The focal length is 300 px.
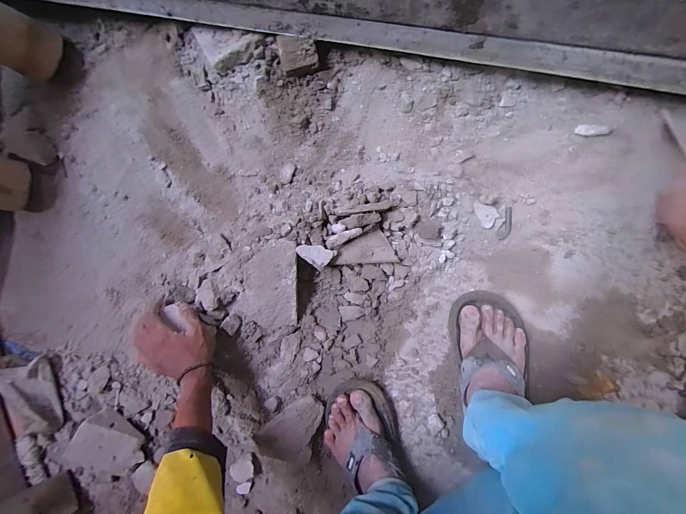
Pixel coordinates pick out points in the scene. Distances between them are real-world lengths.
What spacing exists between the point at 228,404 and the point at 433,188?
514 mm

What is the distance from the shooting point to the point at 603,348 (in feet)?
1.564

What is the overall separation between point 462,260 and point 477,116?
0.756ft

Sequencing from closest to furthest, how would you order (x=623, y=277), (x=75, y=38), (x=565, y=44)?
(x=565, y=44) → (x=623, y=277) → (x=75, y=38)

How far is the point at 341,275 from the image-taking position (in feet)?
1.631

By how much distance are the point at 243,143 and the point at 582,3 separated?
0.477 m

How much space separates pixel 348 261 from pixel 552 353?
1.215ft

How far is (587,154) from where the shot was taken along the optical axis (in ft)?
1.527

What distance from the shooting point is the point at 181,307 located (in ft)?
1.595

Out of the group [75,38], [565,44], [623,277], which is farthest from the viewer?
[75,38]

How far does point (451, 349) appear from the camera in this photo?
504mm

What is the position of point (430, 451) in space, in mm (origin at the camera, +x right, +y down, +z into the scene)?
(152, 340, 515)

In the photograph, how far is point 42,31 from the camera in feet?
1.612

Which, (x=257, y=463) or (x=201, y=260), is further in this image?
(x=257, y=463)

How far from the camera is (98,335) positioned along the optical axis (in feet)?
1.799

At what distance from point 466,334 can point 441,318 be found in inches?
1.89

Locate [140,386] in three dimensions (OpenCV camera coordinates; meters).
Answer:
(-0.370, 0.238, 0.541)

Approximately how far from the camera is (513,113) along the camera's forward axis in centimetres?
47.2

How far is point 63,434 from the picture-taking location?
1.865 feet

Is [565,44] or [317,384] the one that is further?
[317,384]

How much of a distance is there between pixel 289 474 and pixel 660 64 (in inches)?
33.17

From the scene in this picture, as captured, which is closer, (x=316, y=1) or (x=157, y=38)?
(x=316, y=1)

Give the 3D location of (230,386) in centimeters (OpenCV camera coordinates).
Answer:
(-20.4, 23.4, 53.4)
